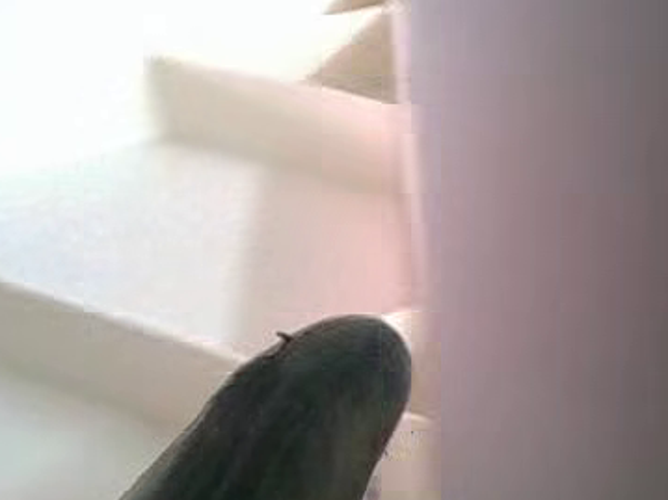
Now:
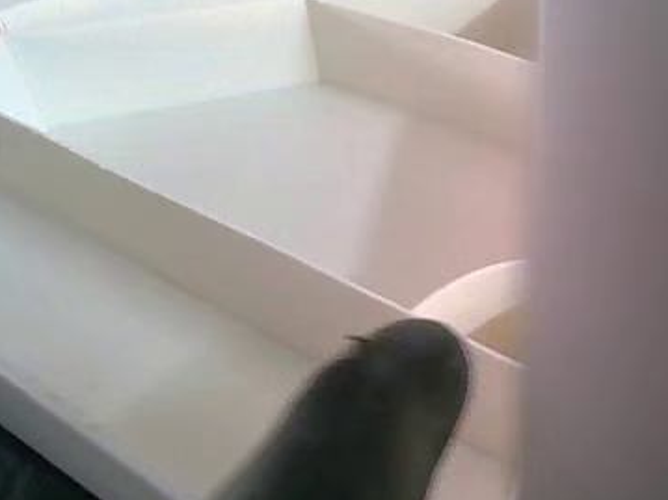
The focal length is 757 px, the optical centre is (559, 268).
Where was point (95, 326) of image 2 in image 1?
out of view
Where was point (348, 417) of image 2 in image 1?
on the gripper
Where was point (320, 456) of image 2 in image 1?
on the gripper
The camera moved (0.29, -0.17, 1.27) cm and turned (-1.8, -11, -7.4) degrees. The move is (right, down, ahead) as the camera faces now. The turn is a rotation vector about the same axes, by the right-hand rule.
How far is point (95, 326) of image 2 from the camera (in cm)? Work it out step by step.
Same point in image 1: out of view, so can't triangulate
Estimated depth ≈ 14.9 cm
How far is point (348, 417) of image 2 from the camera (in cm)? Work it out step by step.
Same point in image 1: it moves with the camera, so can't triangulate
Estimated depth ≈ 7.2 cm
